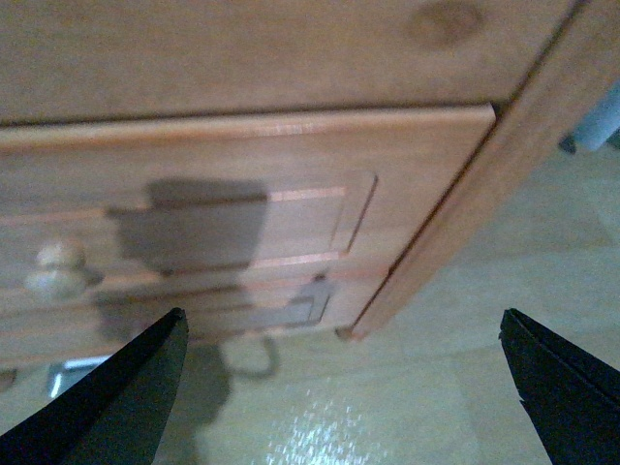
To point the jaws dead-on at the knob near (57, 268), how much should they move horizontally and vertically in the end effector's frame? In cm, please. Move 13.1cm to the left and 3.7cm down.
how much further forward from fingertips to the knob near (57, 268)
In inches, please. About 3.0in along the axis.
